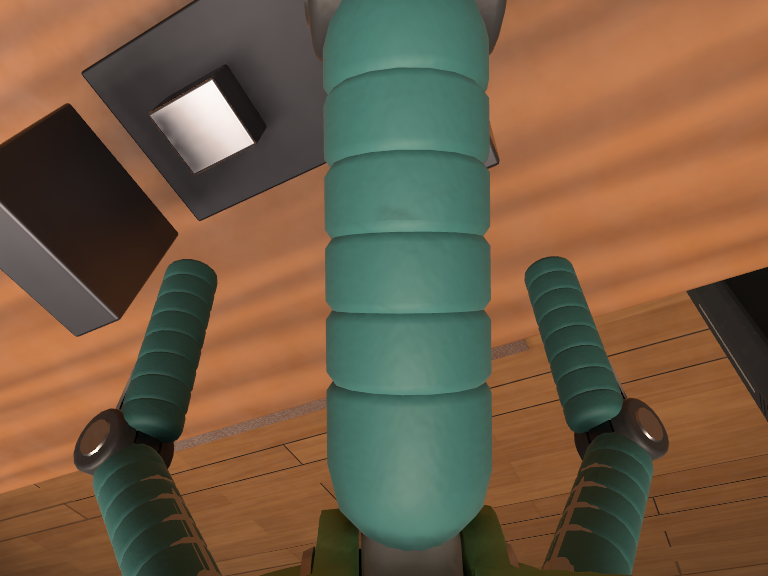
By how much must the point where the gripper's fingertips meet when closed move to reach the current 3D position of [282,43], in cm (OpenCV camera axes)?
(-5.8, -12.2, 18.8)

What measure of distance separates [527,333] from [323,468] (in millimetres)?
1806

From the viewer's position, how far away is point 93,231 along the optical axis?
0.969 ft

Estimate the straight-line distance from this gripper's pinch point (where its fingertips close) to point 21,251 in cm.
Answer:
22.7

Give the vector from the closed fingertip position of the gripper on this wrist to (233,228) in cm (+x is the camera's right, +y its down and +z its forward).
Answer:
(-12.1, -2.5, 30.7)

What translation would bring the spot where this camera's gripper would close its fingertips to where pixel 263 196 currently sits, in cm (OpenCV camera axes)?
(-9.2, -4.8, 28.7)

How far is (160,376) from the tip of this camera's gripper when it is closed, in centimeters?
6.6

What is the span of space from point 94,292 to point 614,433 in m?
0.265

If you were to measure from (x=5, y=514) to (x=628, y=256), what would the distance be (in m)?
3.083

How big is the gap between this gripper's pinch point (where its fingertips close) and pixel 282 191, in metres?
0.297

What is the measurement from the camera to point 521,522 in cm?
227.1

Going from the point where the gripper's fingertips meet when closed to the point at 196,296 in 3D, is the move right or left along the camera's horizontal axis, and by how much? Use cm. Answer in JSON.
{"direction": "left", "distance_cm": 4.6}

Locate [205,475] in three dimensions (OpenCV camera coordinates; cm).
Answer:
(-73.9, 77.7, 220.3)

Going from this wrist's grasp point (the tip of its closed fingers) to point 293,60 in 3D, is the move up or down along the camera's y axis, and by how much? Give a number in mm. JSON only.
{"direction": "up", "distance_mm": 114}

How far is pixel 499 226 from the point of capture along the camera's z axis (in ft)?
1.374

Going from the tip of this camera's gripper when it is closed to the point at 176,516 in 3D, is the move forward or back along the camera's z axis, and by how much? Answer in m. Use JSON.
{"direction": "back", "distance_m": 0.031}

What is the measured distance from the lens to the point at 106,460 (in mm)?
109

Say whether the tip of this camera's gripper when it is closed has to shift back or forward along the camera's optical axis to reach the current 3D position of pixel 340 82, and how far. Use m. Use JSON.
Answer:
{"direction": "back", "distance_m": 0.087}

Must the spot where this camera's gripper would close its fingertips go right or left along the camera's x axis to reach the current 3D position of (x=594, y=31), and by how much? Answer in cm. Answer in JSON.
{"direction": "right", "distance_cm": 13.3}

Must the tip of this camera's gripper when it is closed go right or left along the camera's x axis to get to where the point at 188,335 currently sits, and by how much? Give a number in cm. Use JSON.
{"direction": "left", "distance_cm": 4.5}
